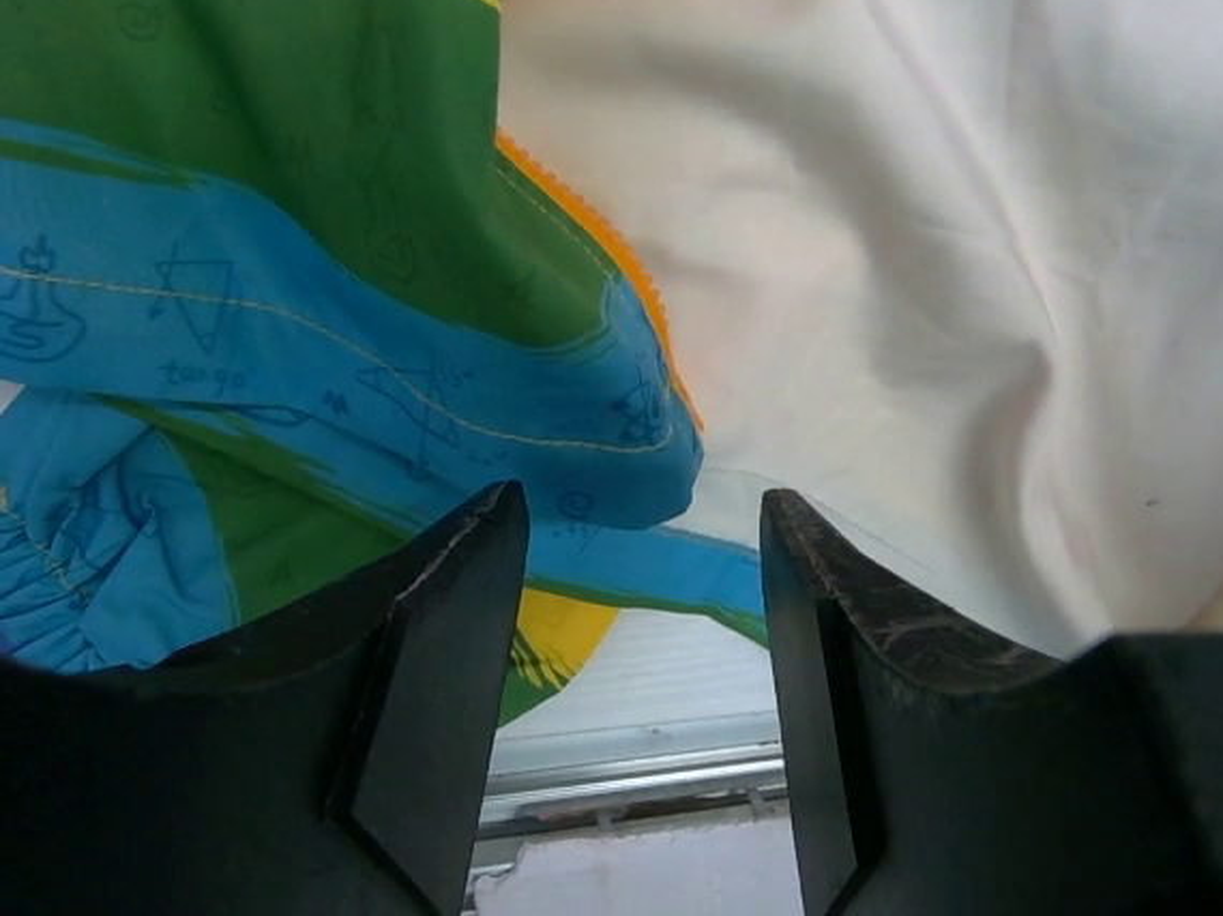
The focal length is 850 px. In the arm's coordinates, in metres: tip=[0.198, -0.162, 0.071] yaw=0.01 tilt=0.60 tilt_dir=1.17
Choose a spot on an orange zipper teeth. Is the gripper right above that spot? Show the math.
Orange zipper teeth: at (565, 198)
Going straight down, the gripper lands at: (632, 488)
Error right in the picture ≈ -0.006 m
Error up in the picture ≈ 0.050 m
Picture right, in the arm's axes = (cos(yaw), sin(yaw)) = (cos(0.01), sin(0.01)) = (1.000, 0.010)
Picture up, in the arm's axes = (-sin(yaw), cos(yaw)) = (-0.010, 1.000)
Move = error right · picture right + error up · picture up = -0.006 · (1.000, 0.010) + 0.050 · (-0.010, 1.000) = (-0.007, 0.050) m
New position = tip + move = (0.198, -0.162) + (-0.007, 0.050) = (0.191, -0.112) m
Distance to move = √((-0.007)² + 0.050²) = 0.050 m
Lined up (within 0.02 m)? 0.050 ≥ 0.02, so no
